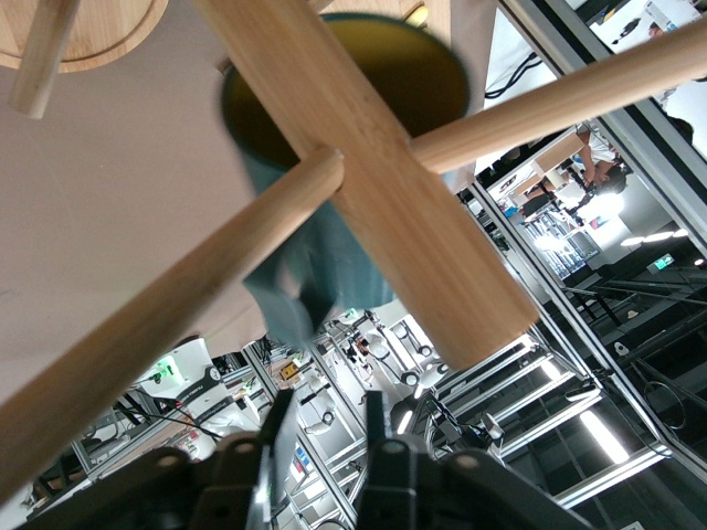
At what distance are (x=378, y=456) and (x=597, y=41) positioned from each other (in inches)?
19.65

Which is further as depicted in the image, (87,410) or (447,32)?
(447,32)

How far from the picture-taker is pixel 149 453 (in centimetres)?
11.3

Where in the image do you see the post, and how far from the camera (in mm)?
[375, 188], 94 mm

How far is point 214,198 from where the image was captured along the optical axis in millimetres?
581

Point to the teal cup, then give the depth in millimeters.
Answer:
(319, 272), 126 millimeters

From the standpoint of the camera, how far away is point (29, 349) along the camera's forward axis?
2.082 feet

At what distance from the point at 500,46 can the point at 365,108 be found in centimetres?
75.1

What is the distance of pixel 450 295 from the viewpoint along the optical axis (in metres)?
0.089

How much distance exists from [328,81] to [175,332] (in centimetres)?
6.4

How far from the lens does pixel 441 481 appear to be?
110 mm

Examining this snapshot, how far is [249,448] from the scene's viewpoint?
117mm

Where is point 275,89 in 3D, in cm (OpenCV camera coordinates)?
(-1.9, -4.2, 9.9)

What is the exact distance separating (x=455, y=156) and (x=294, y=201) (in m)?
0.036

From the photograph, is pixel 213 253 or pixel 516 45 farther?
pixel 516 45

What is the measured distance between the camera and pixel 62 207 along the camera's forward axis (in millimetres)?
413

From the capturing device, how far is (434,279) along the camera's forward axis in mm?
90

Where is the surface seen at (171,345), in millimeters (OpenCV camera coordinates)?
(-31, 13, 71)

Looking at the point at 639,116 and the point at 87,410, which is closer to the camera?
the point at 87,410
